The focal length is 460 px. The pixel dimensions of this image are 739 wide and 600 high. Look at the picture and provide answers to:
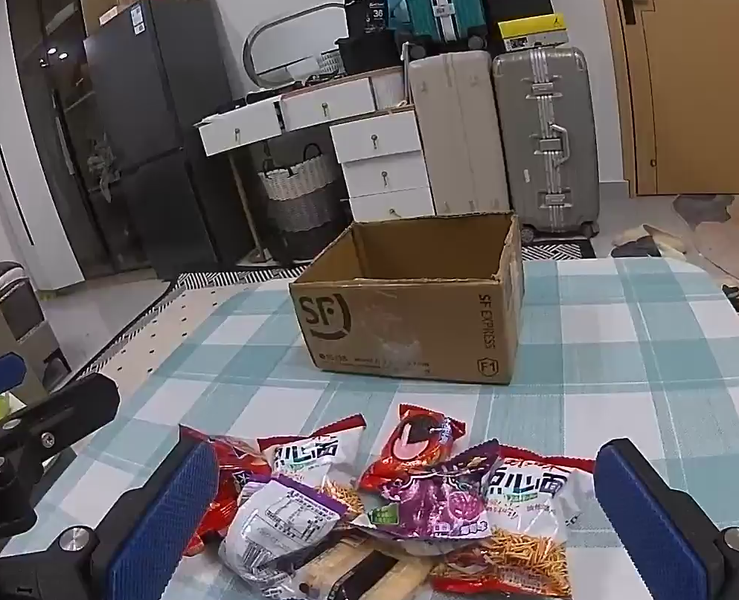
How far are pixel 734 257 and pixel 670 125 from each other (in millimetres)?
950

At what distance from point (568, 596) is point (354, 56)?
209.1 centimetres

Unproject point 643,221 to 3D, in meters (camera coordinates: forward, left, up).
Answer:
(1.892, -1.305, 0.393)

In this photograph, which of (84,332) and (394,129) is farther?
(84,332)

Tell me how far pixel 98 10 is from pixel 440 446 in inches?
122.54

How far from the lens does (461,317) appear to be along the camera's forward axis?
396 mm

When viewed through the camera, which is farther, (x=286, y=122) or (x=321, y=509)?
(x=286, y=122)

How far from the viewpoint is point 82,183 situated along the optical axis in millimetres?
2663

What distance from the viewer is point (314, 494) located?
284 mm

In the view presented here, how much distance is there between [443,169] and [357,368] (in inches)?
64.88

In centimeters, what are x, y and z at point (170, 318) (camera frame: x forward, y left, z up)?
(214.5, 100.0, -8.6)

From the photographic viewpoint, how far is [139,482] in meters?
0.405

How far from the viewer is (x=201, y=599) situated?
10.72 inches

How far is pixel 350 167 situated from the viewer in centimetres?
210.8

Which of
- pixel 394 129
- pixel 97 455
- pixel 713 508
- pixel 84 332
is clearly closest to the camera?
pixel 713 508

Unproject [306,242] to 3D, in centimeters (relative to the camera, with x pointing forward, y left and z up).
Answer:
(238.9, 33.5, 30.6)

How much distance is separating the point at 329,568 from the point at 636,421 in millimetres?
273

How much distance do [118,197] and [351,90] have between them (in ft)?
5.715

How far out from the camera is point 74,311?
9.167 feet

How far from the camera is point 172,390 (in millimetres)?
548

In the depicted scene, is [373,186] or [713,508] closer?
[713,508]

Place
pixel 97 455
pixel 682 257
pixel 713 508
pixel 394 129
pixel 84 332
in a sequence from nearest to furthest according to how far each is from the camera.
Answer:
pixel 713 508, pixel 97 455, pixel 682 257, pixel 394 129, pixel 84 332

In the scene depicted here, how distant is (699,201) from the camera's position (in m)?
1.911
